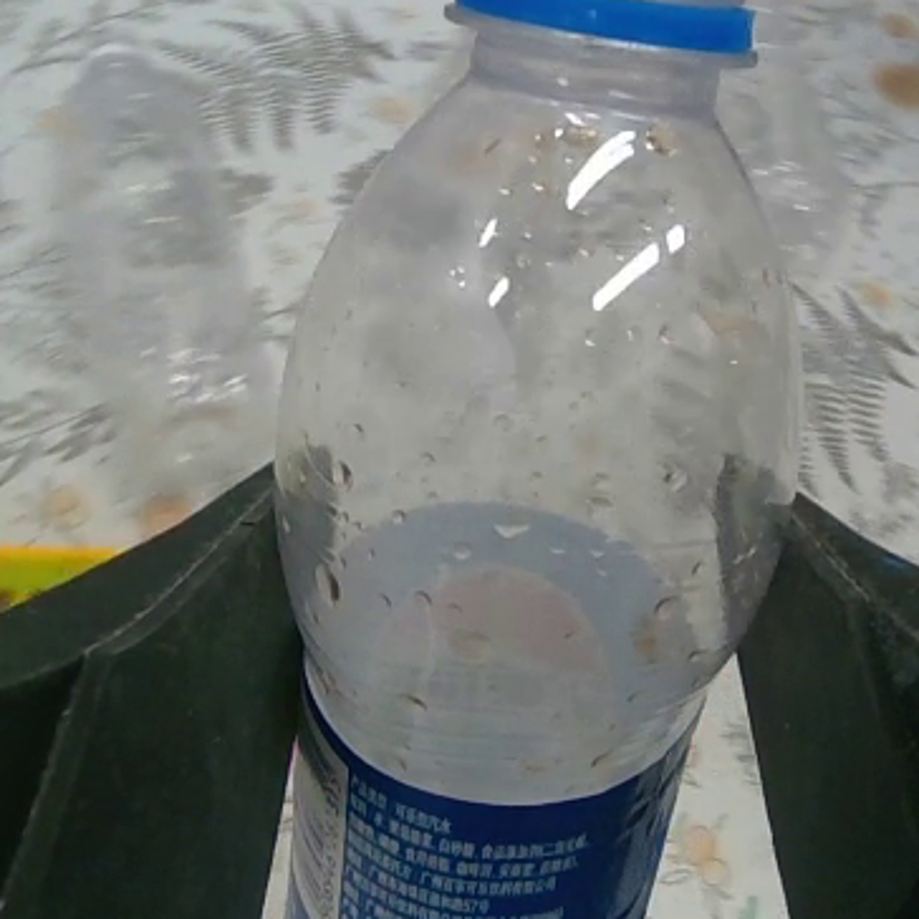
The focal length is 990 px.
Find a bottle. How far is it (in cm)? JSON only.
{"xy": [160, 299], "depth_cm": 41.5}
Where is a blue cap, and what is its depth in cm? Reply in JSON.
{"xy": [586, 11], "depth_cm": 9.8}
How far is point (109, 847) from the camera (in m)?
0.075
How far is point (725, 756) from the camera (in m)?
0.351
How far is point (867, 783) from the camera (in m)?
0.086
